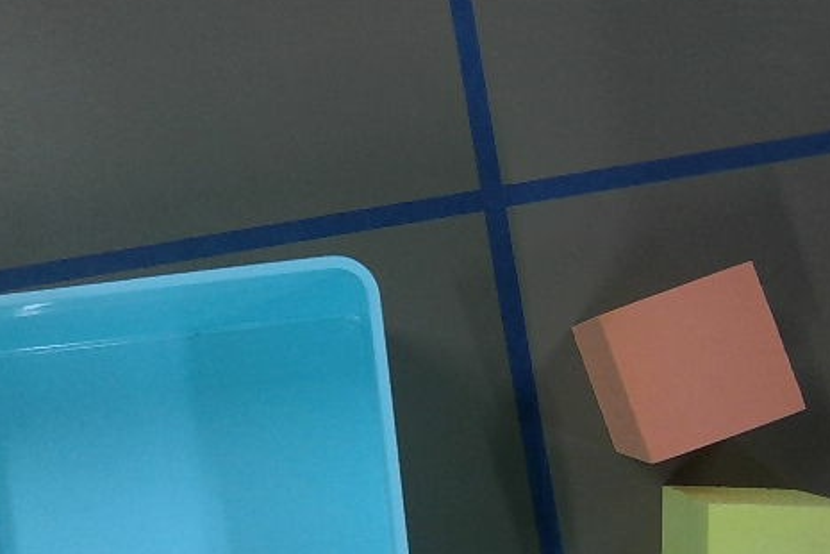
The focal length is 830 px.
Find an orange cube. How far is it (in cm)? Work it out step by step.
Pixel: (688, 363)
Edges: (661, 294), (715, 440)
Span in pixels = √((715 - 661)² + (440 - 294)²) = 156 px
True span ≈ 6.0 cm
Depth = focal length · true span / span in pixels = 830 · 6.0 / 156 = 31.9 cm
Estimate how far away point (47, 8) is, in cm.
39.0
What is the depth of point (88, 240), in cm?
38.8
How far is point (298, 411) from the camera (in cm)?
38.1
